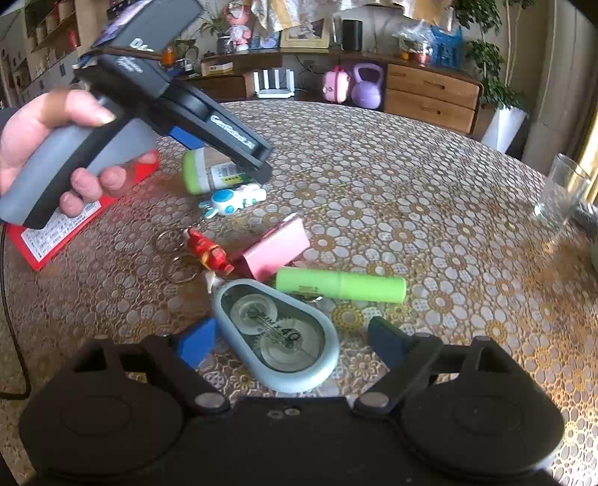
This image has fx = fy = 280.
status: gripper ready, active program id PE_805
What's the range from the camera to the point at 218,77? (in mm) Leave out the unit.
1486
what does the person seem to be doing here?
they seem to be using a hand-held gripper to pick up or sort small items on a table.
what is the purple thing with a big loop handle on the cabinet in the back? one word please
kettlebell
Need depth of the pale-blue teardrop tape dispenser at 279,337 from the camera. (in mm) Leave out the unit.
146
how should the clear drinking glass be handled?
grip it gently and keep it upright, since glass can break easily.
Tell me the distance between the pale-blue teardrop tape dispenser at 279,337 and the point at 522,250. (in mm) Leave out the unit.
237
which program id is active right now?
it's PE_805
